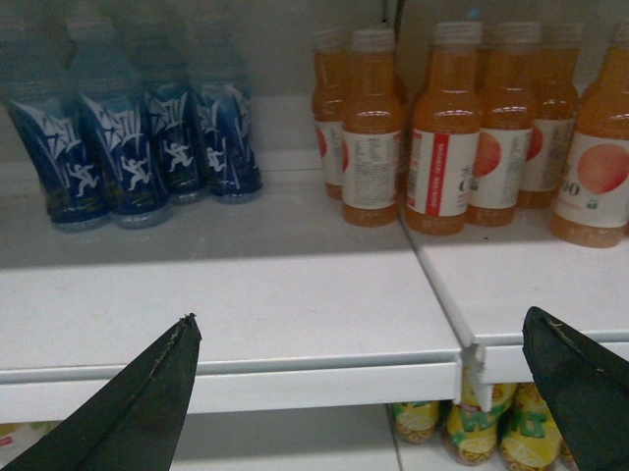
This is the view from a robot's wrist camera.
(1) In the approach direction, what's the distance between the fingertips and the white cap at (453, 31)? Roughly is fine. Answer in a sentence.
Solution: To be level with the white cap at (453, 31), the gripper must still advance 31 cm.
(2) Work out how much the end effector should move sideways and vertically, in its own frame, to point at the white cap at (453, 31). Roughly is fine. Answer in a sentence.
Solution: In the gripper's frame, pointing the fingers straight at the white cap at (453, 31) calls for a shift of 10 cm right and 6 cm up.
